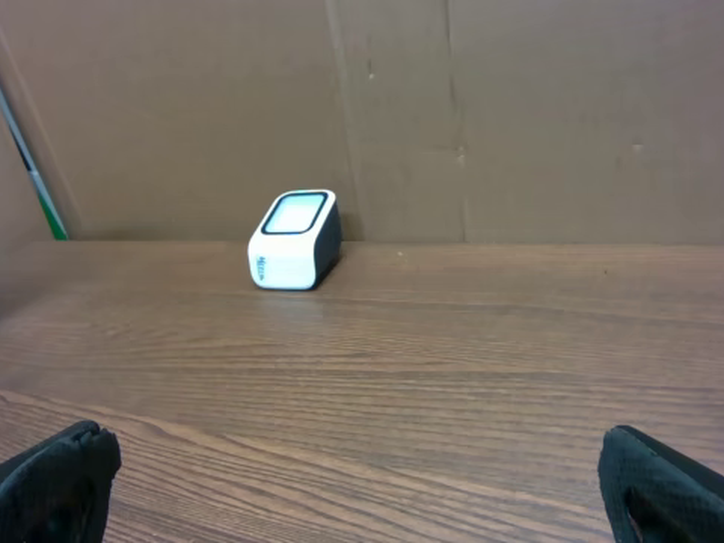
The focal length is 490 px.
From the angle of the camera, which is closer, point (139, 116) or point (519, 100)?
point (519, 100)

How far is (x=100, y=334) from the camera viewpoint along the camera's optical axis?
0.573 metres

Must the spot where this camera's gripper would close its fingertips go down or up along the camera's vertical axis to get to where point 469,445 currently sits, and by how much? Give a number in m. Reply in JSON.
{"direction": "down", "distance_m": 0.085}

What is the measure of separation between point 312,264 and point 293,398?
200 millimetres

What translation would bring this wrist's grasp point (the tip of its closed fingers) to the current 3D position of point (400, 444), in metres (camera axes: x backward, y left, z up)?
(-0.250, -0.027, -0.087)

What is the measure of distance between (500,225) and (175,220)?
55.1 centimetres

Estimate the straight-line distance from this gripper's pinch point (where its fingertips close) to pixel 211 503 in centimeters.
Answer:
27.7

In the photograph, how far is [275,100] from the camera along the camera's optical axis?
2.187 ft

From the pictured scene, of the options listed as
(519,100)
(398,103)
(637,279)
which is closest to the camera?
(637,279)

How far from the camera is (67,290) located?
0.718 m

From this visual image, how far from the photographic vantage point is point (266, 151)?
0.709 m

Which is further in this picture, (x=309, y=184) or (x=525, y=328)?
(x=309, y=184)

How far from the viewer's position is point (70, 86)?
810mm

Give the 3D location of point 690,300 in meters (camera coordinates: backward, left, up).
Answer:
(-0.443, -0.301, -0.027)

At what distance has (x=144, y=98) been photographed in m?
0.758

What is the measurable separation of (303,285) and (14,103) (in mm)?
716

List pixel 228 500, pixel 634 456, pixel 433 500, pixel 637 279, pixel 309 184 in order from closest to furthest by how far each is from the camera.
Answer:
pixel 634 456 < pixel 433 500 < pixel 228 500 < pixel 637 279 < pixel 309 184

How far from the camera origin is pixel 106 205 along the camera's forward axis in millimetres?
909

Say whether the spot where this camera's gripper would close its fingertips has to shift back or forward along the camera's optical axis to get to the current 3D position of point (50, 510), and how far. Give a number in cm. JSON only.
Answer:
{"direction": "back", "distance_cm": 1.9}

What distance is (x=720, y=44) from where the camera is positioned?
45.4 cm

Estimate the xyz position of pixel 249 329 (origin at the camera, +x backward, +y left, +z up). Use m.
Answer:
(-0.527, 0.120, -0.062)

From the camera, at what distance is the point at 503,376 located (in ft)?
1.285

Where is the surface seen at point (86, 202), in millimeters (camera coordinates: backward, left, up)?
(-927, 521, 130)

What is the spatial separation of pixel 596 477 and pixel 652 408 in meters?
0.079

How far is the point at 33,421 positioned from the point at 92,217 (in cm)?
59.9

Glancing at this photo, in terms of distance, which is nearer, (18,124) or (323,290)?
(323,290)

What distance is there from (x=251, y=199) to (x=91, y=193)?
0.366m
